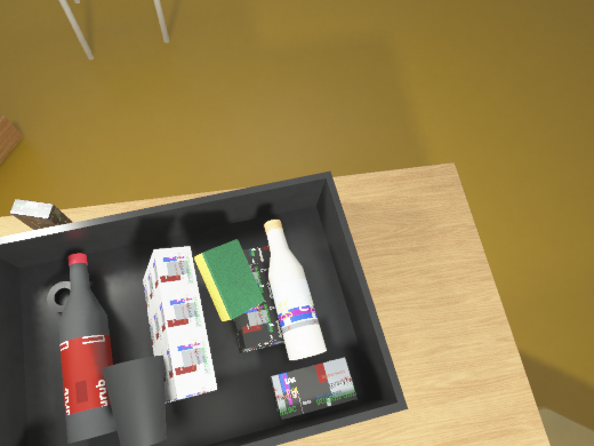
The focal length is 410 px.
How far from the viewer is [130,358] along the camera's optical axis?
0.684 m

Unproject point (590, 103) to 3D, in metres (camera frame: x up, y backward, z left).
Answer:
(0.593, -2.168, -1.459)

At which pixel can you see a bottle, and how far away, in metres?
[85, 358], 0.608 metres

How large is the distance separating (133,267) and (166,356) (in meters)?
0.235

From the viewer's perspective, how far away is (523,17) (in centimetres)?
234.8

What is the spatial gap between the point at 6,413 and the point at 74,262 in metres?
0.251

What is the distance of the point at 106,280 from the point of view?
72.9 cm

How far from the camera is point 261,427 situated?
0.667 m

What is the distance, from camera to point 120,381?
20.94 inches

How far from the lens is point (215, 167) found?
1.824 m

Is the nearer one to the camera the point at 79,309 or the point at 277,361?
the point at 79,309

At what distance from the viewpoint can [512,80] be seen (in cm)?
217.6

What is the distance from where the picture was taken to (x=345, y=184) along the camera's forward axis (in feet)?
2.814

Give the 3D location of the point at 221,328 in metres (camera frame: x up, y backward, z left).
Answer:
(-0.191, -0.720, 0.137)

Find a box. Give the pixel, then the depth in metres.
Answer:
(178,324), 0.566 metres

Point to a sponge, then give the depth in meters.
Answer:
[229,279], 0.618 meters

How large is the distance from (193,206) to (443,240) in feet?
1.625

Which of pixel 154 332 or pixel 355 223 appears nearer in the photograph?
pixel 154 332

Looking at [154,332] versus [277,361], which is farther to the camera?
[277,361]

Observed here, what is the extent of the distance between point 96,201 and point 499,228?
69.39 inches
